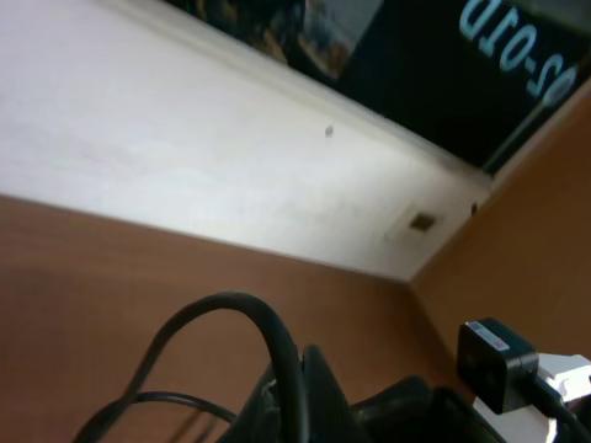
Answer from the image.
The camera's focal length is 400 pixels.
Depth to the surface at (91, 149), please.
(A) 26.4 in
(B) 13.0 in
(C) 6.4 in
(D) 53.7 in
(A)
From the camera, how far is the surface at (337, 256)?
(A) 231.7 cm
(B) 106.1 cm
(B)
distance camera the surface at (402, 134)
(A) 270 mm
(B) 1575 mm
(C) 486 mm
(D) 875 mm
(D)
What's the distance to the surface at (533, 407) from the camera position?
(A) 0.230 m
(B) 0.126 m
(A)
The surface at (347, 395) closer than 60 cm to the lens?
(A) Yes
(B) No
(B)
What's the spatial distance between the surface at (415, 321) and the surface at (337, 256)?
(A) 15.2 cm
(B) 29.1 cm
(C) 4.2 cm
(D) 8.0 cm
(B)
